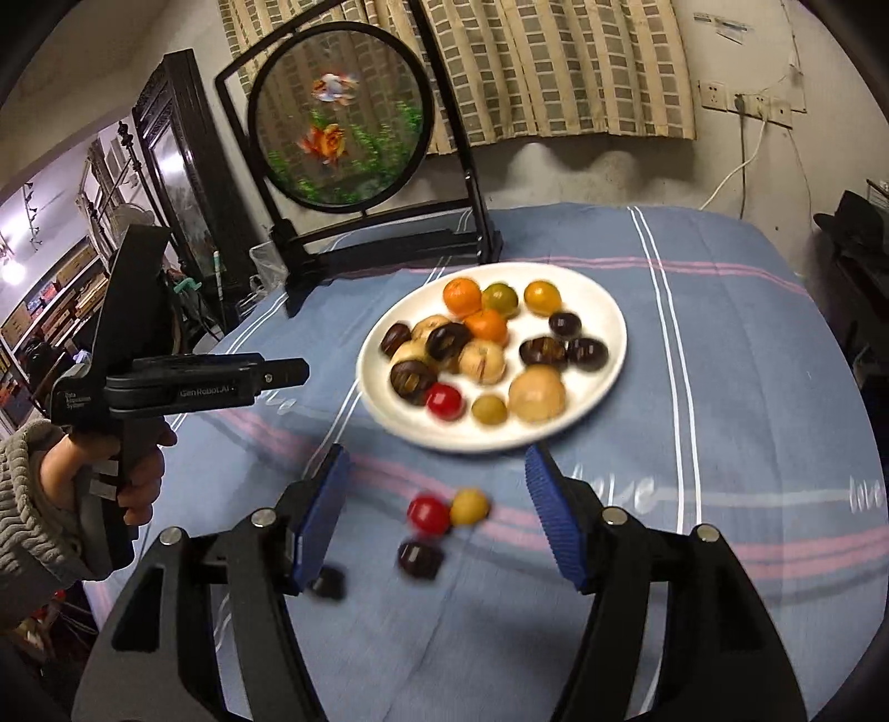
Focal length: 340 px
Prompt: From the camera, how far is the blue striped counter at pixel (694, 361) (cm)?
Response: 23.9 cm

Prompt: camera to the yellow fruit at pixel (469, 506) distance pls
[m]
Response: 0.212 m

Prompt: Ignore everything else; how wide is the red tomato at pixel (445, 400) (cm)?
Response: 3.4 cm

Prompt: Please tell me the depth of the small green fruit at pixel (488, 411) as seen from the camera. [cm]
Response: 25.7 cm

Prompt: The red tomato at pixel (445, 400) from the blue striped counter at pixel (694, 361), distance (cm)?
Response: 22.3 cm

